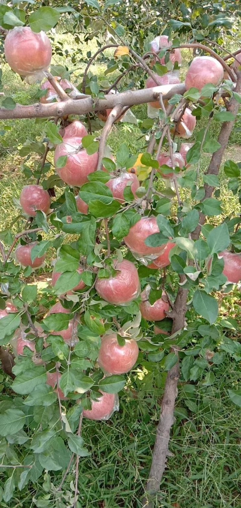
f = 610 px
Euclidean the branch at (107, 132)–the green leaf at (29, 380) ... 18.1 inches
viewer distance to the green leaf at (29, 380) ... 43.0 inches
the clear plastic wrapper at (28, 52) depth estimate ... 40.1 inches
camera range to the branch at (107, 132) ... 40.4 inches
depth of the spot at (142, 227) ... 39.5 inches
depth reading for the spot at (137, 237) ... 39.7 inches
